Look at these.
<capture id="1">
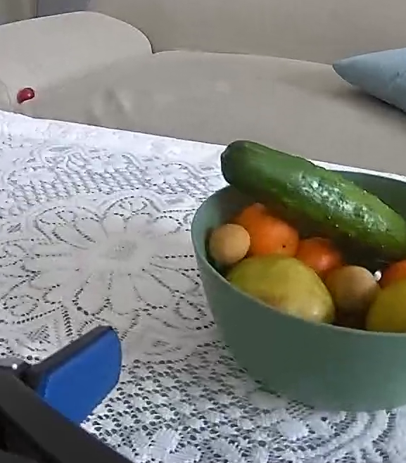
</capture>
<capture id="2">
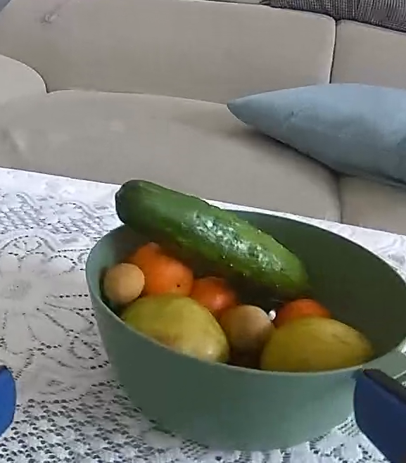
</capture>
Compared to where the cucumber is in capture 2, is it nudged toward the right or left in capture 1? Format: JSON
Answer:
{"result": "right"}
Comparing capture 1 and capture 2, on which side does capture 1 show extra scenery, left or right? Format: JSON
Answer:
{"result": "left"}
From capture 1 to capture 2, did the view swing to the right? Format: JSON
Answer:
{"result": "yes"}
